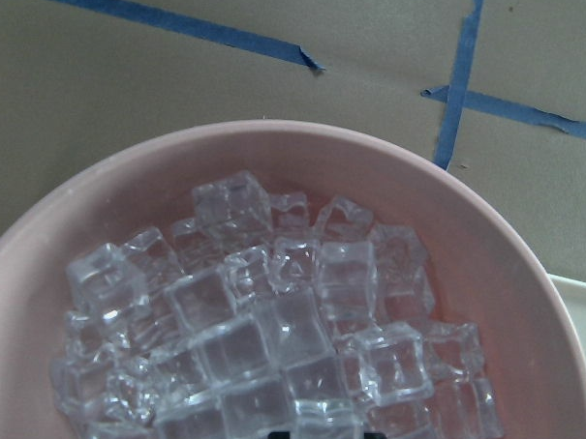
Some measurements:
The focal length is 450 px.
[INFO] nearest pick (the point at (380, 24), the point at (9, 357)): point at (9, 357)
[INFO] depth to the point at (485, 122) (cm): 25.0
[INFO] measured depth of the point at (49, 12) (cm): 23.0
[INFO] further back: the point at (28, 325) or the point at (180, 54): point at (180, 54)
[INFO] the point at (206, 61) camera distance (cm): 23.7
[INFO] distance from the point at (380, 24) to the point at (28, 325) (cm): 22.2
